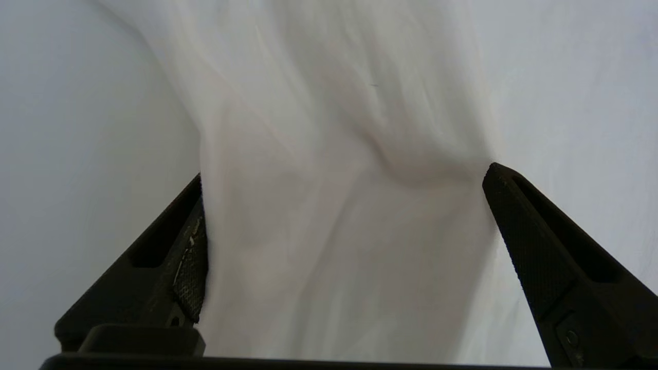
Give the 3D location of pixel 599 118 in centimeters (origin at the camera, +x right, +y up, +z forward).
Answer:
(17.5, 4.5, 21.5)

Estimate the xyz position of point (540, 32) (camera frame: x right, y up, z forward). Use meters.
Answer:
(0.121, 0.089, 0.190)

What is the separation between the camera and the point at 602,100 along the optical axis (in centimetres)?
21.8

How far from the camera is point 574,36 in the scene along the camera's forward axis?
8.12 inches

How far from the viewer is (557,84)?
19.5 cm

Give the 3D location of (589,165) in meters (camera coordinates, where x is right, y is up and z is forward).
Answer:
(0.161, 0.014, 0.206)

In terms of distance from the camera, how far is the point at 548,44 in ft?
0.63

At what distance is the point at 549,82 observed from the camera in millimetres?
192

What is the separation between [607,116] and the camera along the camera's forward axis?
0.721ft

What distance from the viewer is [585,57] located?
0.21 m

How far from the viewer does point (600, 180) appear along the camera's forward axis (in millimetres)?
212

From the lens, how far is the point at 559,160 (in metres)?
0.19
